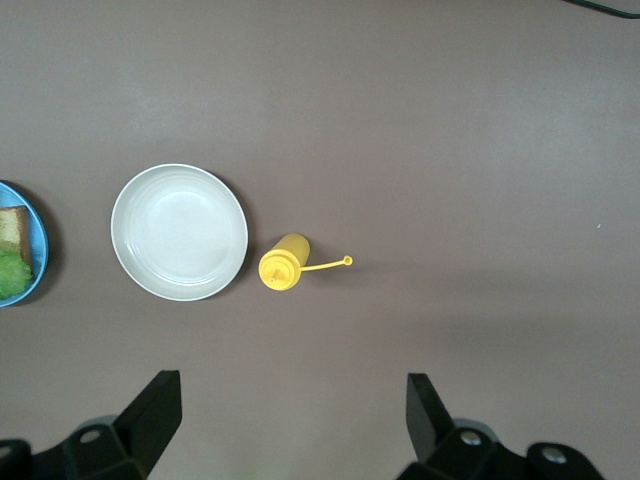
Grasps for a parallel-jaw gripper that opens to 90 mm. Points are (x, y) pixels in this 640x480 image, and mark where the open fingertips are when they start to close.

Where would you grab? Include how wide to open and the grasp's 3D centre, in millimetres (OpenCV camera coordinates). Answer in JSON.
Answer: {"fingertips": [[254, 245], [310, 285]], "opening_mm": 79, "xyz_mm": [-46, 28, 447]}

